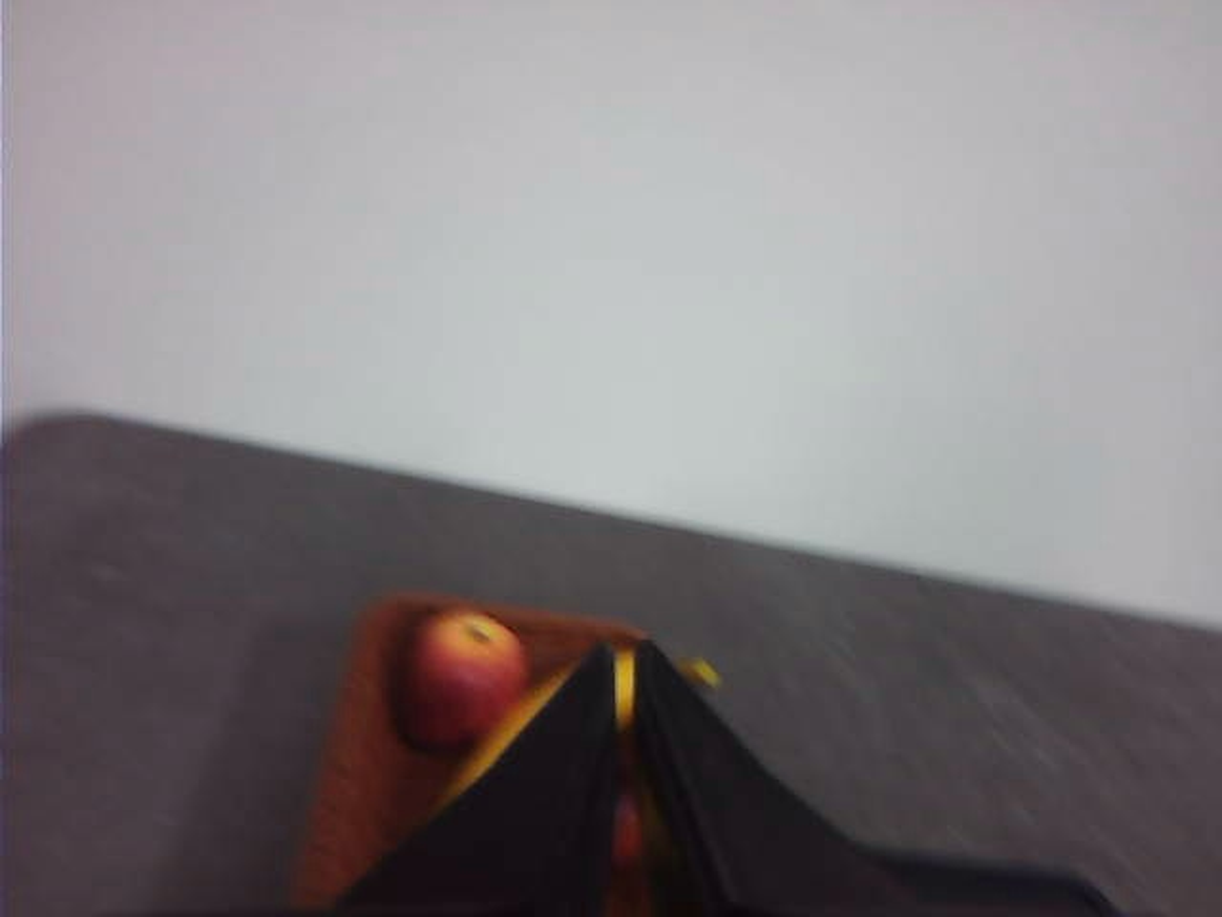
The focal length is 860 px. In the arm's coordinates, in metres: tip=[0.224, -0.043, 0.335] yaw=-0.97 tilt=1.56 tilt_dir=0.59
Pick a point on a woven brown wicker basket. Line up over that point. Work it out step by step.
Woven brown wicker basket: at (352, 763)
Going straight down, the gripper lands: below the image
Error right in the image ≈ -0.067 m
Error up in the image ≈ 0.237 m
Image right, in the arm's axes = (cos(yaw), sin(yaw)) = (cos(-0.97), sin(-0.97)) = (0.565, -0.825)
Image up, in the arm's axes = (-sin(yaw), cos(yaw)) = (0.825, 0.565)
Move = error right · image right + error up · image up = -0.067 · (0.565, -0.825) + 0.237 · (0.825, 0.565) = (0.158, 0.189) m
New position = tip + move = (0.224, -0.043) + (0.158, 0.189) = (0.382, 0.146) m
Length of the move = √(0.158² + 0.189²) = 0.246 m
Already lined up (within 0.02 m)? 0.246 ≥ 0.02, so no
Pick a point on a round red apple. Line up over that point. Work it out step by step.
Round red apple: at (459, 675)
Going straight down, the gripper lands: below the image
Error right in the image ≈ -0.029 m
Error up in the image ≈ 0.297 m
Image right, in the arm's axes = (cos(yaw), sin(yaw)) = (cos(-0.97), sin(-0.97)) = (0.565, -0.825)
Image up, in the arm's axes = (-sin(yaw), cos(yaw)) = (0.825, 0.565)
Move = error right · image right + error up · image up = -0.029 · (0.565, -0.825) + 0.297 · (0.825, 0.565) = (0.229, 0.192) m
New position = tip + move = (0.224, -0.043) + (0.229, 0.192) = (0.453, 0.149) m
Length of the move = √(0.229² + 0.192²) = 0.299 m
Already lined up (within 0.02 m)? 0.299 ≥ 0.02, so no
